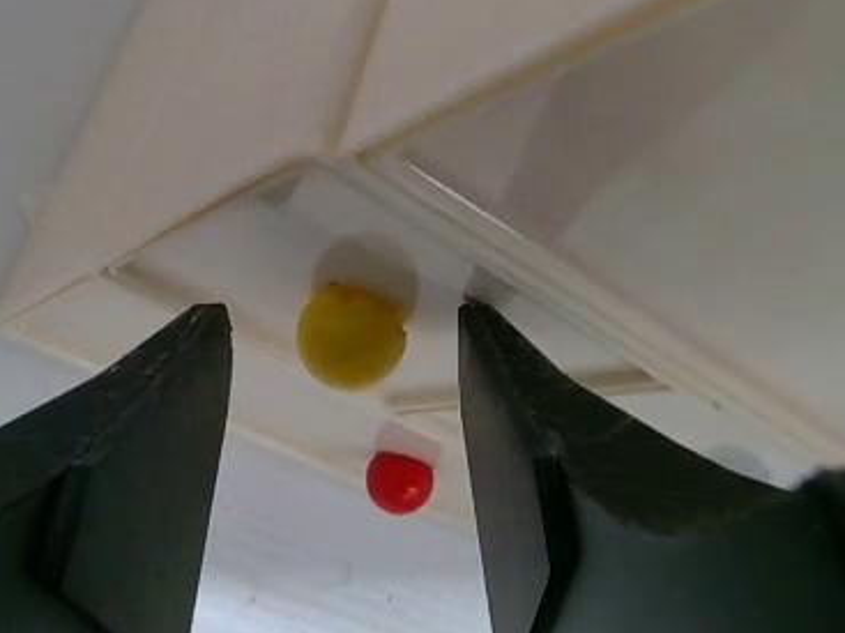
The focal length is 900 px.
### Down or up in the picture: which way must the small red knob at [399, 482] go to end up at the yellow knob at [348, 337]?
up

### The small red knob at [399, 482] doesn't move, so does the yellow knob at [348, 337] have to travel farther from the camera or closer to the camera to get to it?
farther

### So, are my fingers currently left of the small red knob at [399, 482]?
yep

